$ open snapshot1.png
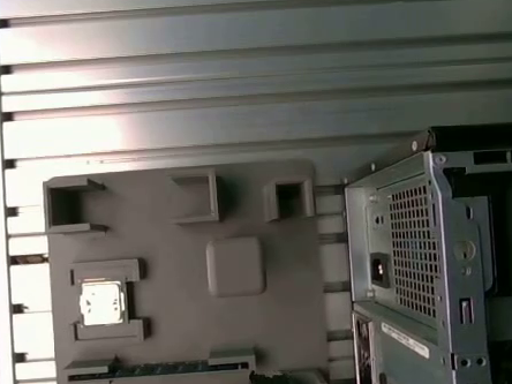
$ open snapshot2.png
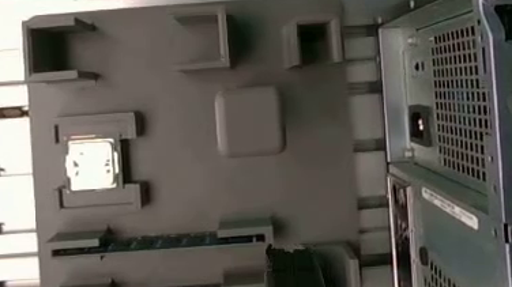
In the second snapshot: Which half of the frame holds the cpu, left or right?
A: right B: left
B

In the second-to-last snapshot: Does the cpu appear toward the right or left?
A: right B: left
B

